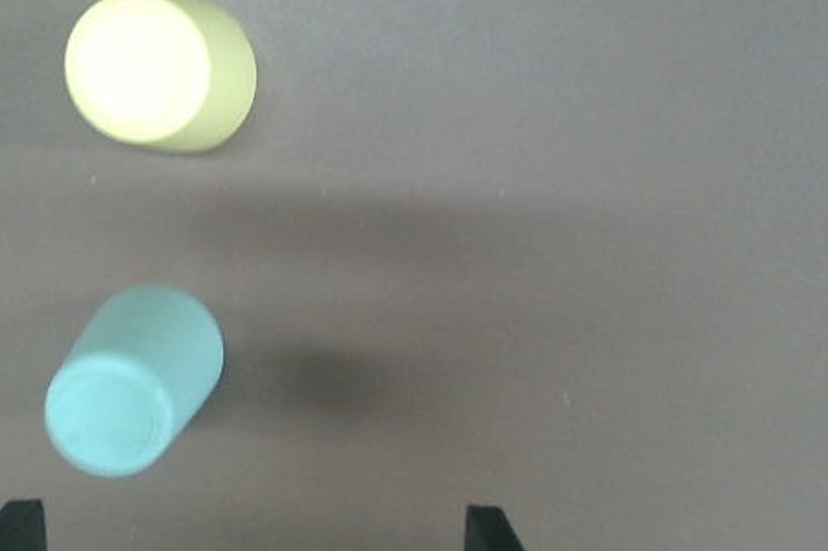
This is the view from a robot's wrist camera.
### In gripper-forward terms, how far away is the light blue cup at (142, 369) from the tips? Measure in inches.
about 5.4 in

### Relative to the gripper, how far over to the left or right is the yellow plastic cup at (159, 65)? Measure in inches.
left 1.8 in

### In the picture from the camera on the wrist, what's the up/down difference between the yellow plastic cup at (159, 65) and the gripper's direction line? Measure in inches.
up 4.8 in

### Forward gap along the approach axis between gripper tips and the yellow plastic cup at (159, 65)? Measure in inches.
about 4.9 in

### From the jaws, how far left or right is the light blue cup at (142, 369)? Measure in inches.
left 2.3 in

